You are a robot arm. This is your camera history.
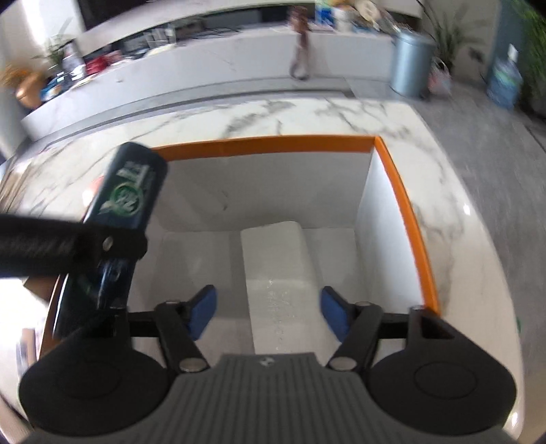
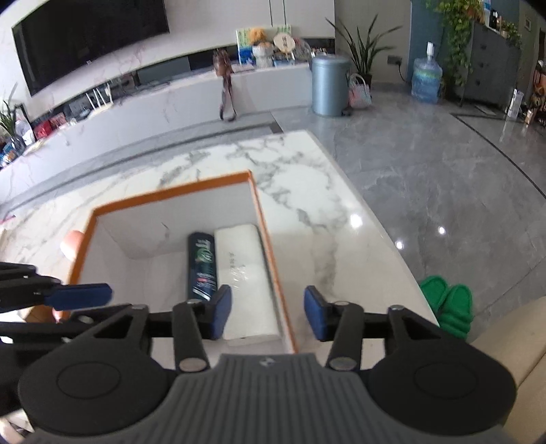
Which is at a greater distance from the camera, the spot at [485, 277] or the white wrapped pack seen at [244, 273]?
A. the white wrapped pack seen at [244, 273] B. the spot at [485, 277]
B
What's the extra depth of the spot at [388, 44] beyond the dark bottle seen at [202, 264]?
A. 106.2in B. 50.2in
B
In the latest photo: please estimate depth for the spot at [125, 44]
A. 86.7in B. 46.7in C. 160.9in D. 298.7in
B
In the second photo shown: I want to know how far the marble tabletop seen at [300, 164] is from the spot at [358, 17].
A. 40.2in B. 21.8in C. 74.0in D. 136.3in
C
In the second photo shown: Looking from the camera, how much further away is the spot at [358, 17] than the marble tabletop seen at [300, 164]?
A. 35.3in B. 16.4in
A
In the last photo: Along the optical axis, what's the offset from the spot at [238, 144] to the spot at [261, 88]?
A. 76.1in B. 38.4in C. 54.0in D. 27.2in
B
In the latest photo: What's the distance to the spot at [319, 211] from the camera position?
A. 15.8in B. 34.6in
A
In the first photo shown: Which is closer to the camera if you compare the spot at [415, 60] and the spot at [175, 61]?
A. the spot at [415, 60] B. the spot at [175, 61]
A
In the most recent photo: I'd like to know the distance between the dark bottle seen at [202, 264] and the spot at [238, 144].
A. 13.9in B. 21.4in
A
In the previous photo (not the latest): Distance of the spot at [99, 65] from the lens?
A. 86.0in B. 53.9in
B
